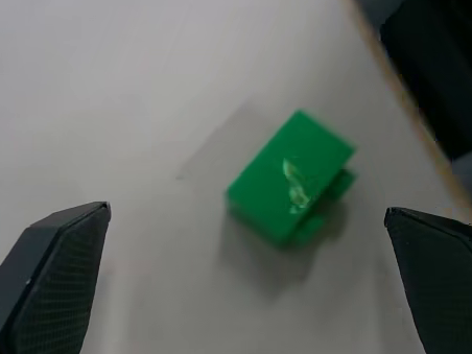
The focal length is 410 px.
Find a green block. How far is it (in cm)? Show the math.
Location: (296, 172)
Endpoints: (257, 230), (331, 132)
Size in the image = √((331 - 257)² + (230 - 132)²) = 123 px
Actual size ≈ 3.2 cm
Depth = focal length · actual size / size in the image = 410 · 3.2 / 123 = 10.7 cm
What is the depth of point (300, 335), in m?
0.108
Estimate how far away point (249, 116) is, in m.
0.133
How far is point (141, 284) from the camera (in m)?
0.116
